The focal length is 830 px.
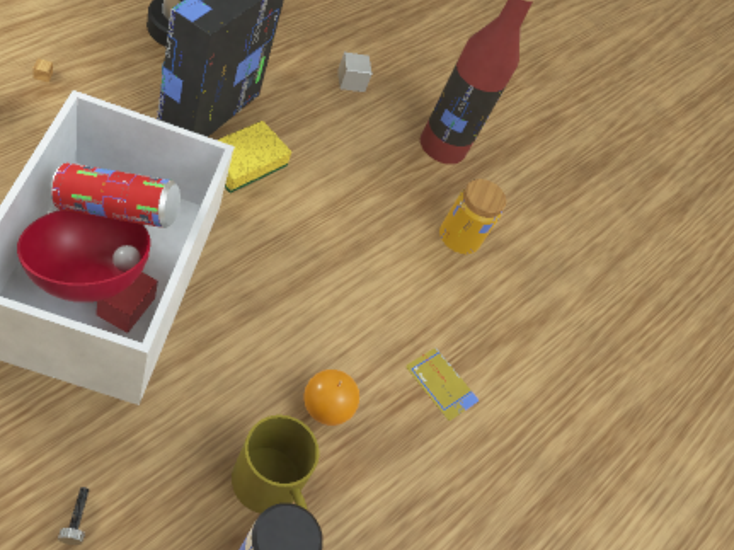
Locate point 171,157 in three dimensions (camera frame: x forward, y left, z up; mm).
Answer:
(1018, 241, 145)

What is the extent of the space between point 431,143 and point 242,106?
28.3 cm

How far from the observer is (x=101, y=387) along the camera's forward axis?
88.9cm

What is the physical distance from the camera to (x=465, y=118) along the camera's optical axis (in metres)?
1.183

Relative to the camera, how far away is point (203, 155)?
3.296 ft

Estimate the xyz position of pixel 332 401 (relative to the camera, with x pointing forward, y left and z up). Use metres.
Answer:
(0.917, 0.038, -0.139)

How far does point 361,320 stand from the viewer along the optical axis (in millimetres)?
1055

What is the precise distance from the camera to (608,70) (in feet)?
4.978

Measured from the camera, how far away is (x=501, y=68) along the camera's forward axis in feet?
3.653

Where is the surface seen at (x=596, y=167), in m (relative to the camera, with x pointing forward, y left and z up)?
(1.356, -0.368, 0.172)

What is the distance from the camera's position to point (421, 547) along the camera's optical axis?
2.990ft

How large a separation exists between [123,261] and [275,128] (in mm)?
381

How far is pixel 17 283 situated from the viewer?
3.084 ft

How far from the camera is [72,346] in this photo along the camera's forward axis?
0.831 m
